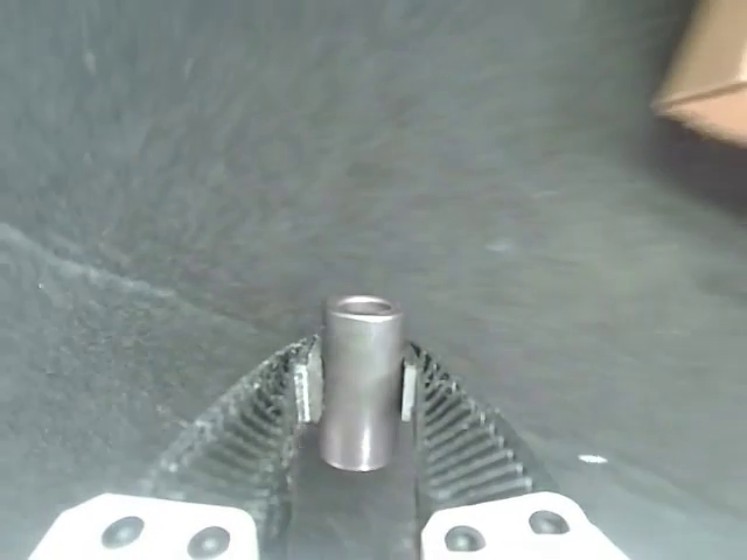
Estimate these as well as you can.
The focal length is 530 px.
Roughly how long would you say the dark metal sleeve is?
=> 41 millimeters
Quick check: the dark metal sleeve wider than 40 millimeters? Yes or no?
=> no
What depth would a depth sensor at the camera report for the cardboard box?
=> 132 millimeters
